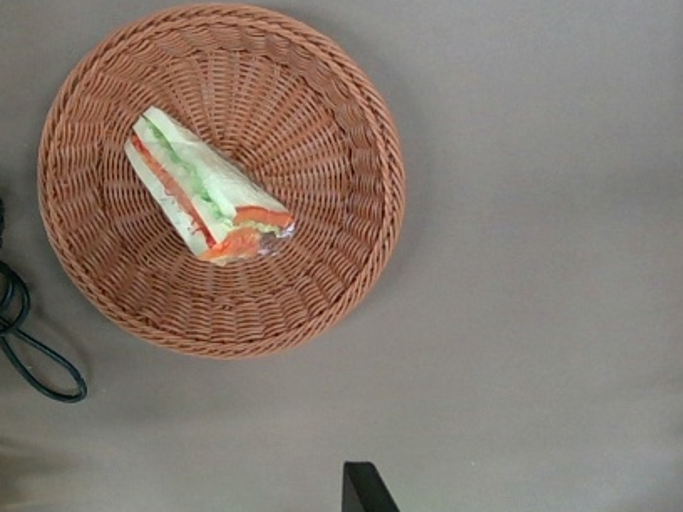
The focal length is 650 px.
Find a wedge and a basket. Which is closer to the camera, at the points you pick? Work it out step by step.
Wedge: pixel (206, 184), depth ≈ 46.4 cm
Basket: pixel (332, 260), depth ≈ 55.5 cm
Compare the depths: 46.4 < 55.5
Closer to the camera: wedge
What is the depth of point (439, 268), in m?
0.579
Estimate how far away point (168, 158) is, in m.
0.495
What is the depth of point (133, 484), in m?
0.680
